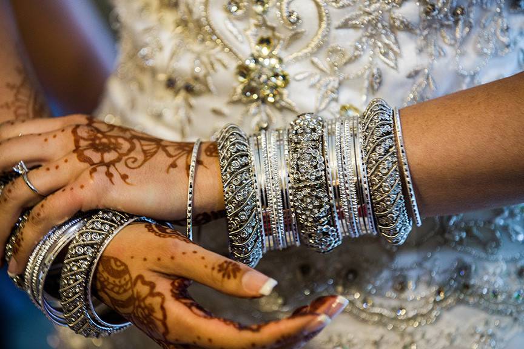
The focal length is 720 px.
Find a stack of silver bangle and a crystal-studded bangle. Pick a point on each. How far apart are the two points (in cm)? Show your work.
Stack of silver bangle: pixel (320, 181), depth ≈ 36.0 cm
Crystal-studded bangle: pixel (384, 171), depth ≈ 35.4 cm
Offset in the image plane ≈ 3.1 cm
Depth offset = 36.0 − 35.4 = 0.6 cm
Distance = √(offset in the image plane² + depth offset²) = √(3.1² + 0.6²) = 3.2 cm
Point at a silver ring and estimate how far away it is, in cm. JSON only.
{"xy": [23, 174], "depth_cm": 37.5}
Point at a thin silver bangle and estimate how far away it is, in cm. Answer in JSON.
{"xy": [349, 176], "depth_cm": 36.0}
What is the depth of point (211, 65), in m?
0.438
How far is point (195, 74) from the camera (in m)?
0.444
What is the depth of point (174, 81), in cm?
45.5
